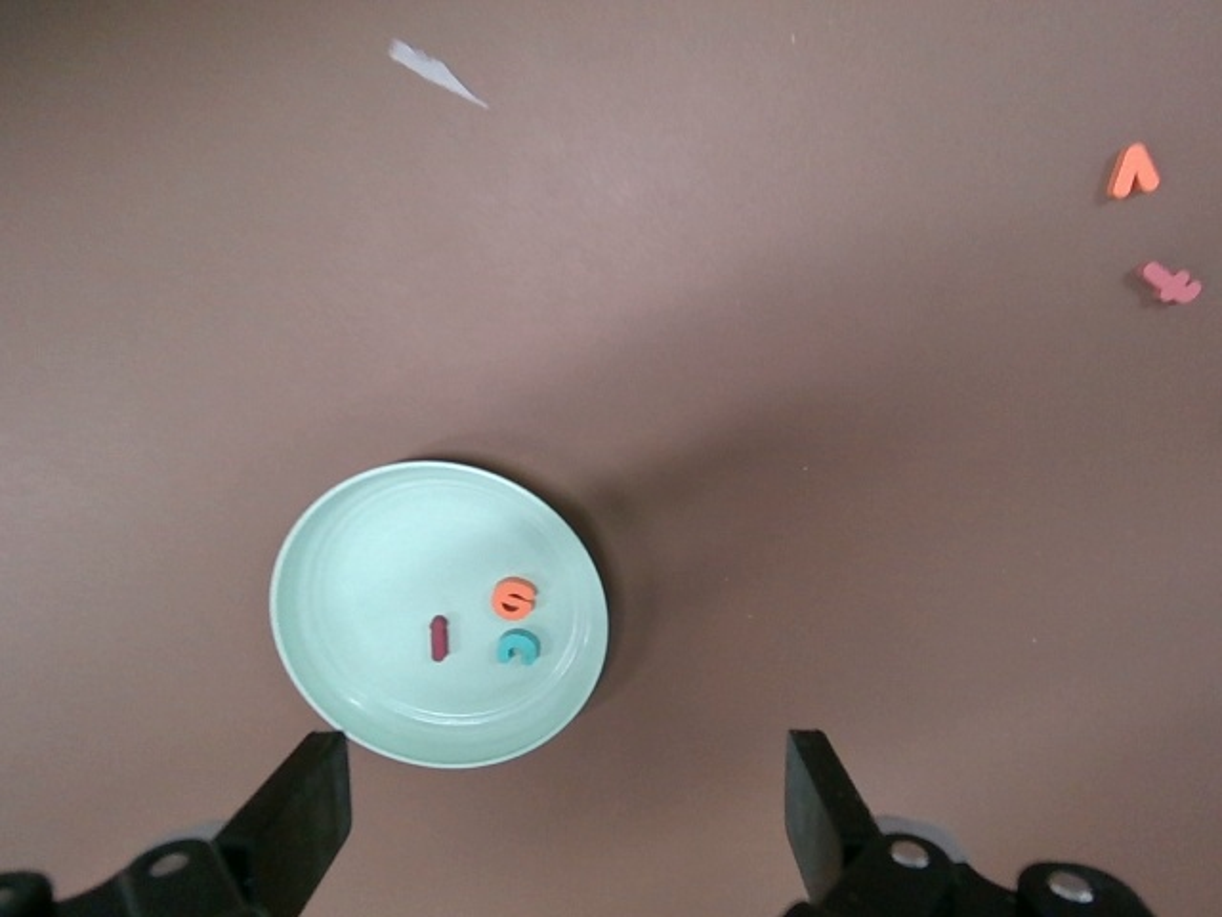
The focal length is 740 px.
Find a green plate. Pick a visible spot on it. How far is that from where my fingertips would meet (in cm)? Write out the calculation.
Where the fingertips would meet: at (570, 746), depth ≈ 16.4 cm
Green plate: at (409, 543), depth ≈ 43.8 cm
Ahead = object depth - fingertip depth = 43.8 - 16.4 = 27.4 cm
Right of the fingertips ≈ -11.2 cm
Down from the fingertips ≈ -1.7 cm
Total distance = sqrt(ahead^2 + right^2 + down^2) = sqrt(27.4^2 + (-11.2)^2 + (-1.7)^2) = 29.6 cm
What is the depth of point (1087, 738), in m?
0.471
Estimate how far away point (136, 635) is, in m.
0.463
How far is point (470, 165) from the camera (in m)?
0.388
